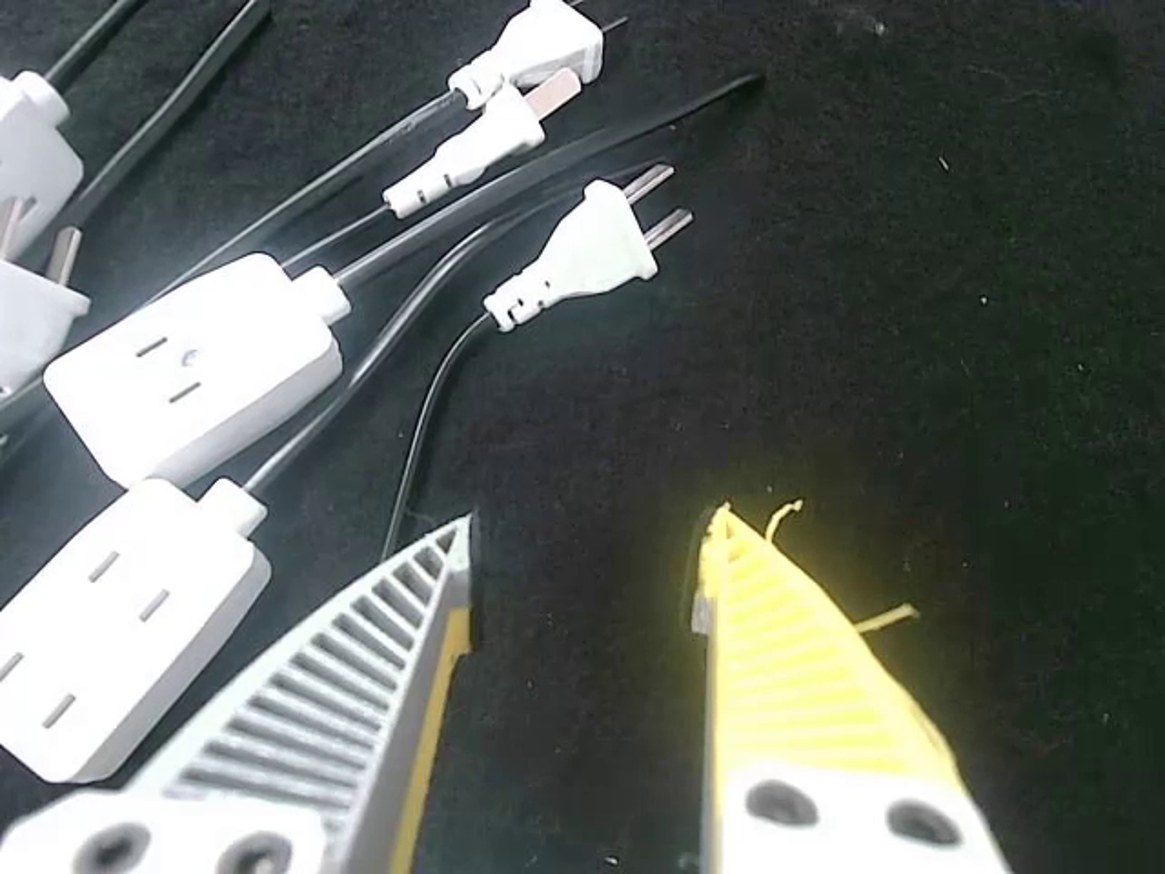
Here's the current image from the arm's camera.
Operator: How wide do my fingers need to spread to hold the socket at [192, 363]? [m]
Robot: roughly 0.034m
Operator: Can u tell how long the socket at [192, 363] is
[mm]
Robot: It measures roughly 54mm.
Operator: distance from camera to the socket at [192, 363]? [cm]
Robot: It's about 16.4cm away.
